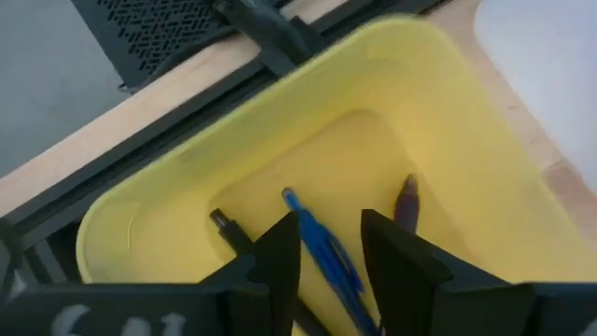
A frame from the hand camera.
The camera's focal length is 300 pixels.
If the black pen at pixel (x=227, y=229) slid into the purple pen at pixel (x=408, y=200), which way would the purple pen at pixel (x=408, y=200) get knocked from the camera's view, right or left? right
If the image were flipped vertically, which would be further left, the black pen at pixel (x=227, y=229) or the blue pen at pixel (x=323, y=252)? the black pen
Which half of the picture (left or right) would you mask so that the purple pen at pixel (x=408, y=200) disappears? right
